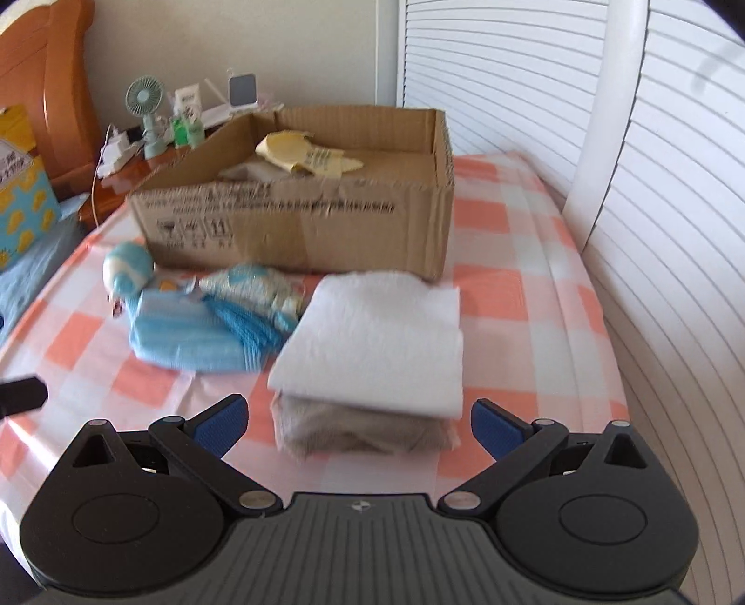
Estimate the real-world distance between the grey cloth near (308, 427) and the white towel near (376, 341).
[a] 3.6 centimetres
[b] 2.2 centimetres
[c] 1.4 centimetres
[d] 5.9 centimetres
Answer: d
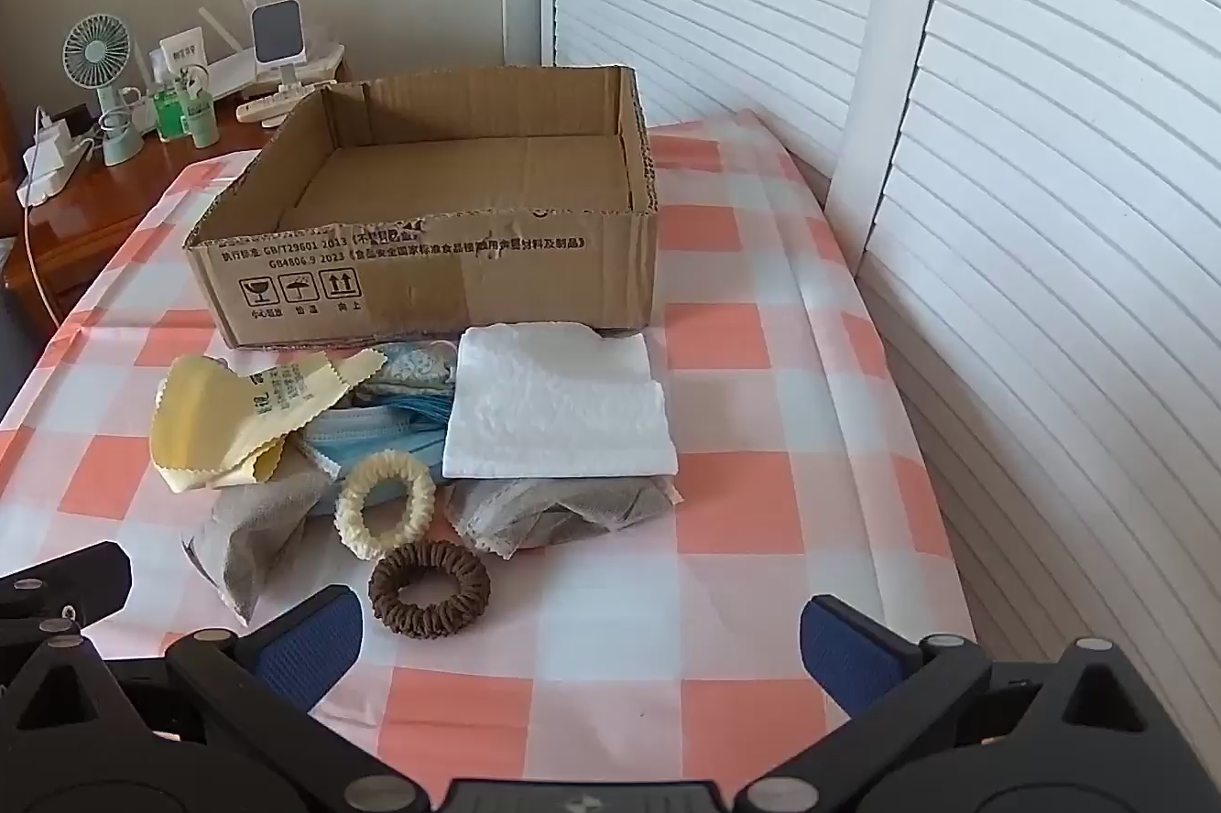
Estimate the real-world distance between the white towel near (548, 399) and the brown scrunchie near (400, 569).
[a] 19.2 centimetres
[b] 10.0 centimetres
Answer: b
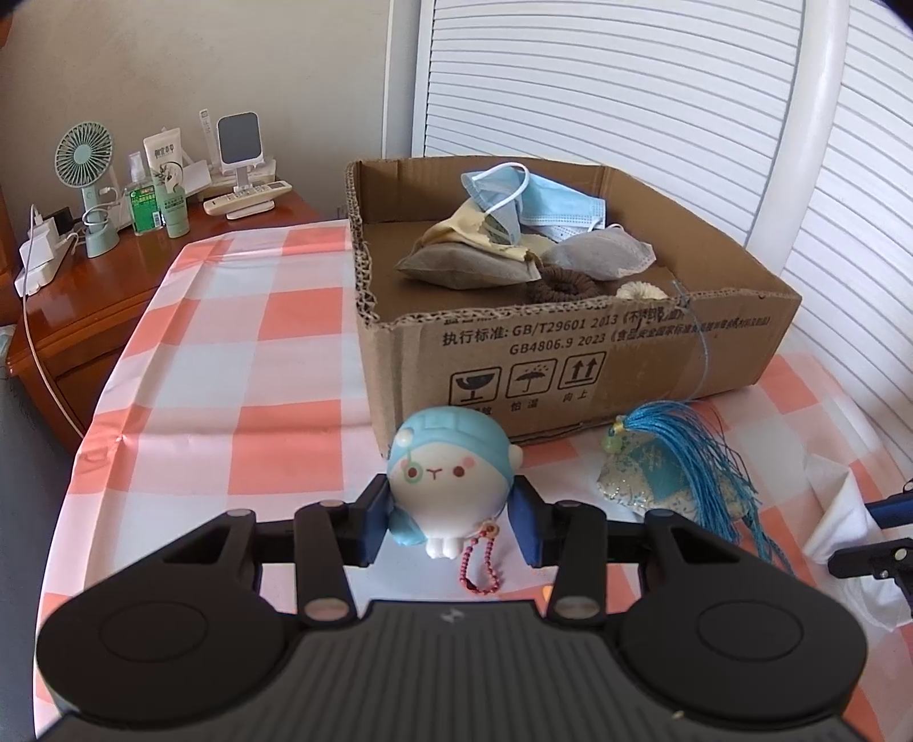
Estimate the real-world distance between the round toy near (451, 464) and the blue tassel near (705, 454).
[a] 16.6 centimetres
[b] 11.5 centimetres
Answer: b
